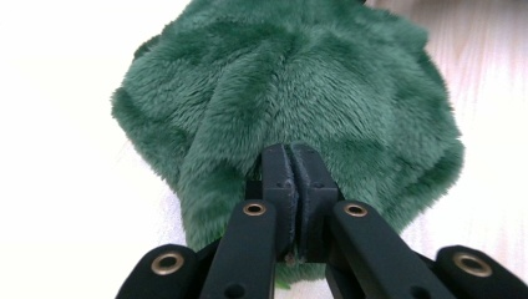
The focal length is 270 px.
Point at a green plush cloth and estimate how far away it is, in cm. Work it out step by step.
Location: (293, 87)
Edge pixels: (125, 131), (449, 103)
Size in the image = sqrt((449 - 125)**2 + (131 - 103)**2) = 325 px
Actual size ~ 14.5 cm
Depth = focal length * actual size / size in the image = 270 * 14.5 / 325 = 12.0 cm
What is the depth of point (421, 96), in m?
0.112
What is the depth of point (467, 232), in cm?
15.0
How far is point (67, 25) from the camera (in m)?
0.209
